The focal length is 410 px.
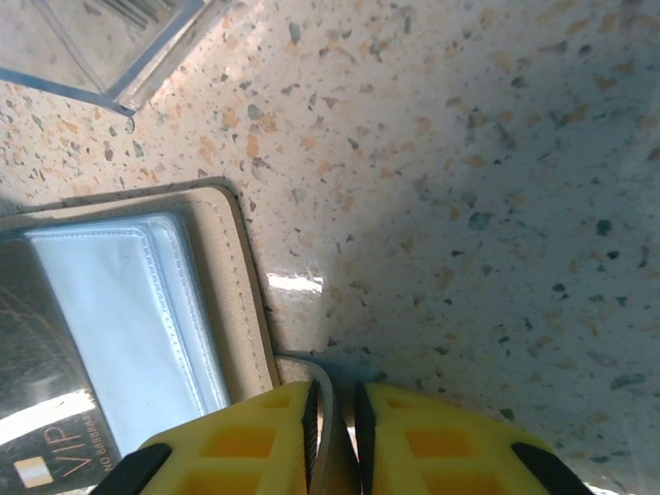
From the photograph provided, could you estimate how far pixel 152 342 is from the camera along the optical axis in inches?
3.96

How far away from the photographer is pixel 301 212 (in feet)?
0.264

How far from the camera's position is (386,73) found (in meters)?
0.065

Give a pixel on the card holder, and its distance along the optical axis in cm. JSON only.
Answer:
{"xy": [243, 299], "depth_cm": 8.9}

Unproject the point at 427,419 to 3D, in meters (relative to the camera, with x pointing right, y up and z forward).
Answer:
(0.017, -0.030, 0.071)

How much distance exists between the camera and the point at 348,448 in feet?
0.287

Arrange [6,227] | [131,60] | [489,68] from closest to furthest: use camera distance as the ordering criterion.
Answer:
[489,68]
[131,60]
[6,227]

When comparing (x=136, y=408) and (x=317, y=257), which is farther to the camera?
(x=136, y=408)

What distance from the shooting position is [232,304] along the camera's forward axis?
0.089 metres

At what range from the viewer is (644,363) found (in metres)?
0.065

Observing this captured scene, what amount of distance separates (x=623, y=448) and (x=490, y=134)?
61 millimetres

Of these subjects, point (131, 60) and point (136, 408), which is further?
point (136, 408)

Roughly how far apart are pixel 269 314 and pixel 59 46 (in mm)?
76

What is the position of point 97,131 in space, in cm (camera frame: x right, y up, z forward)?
(-5.5, 2.8, 9.4)

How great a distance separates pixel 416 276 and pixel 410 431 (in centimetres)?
2.7

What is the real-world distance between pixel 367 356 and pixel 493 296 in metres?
0.030

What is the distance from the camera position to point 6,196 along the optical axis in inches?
4.62

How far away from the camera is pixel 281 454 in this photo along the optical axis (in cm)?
6.0
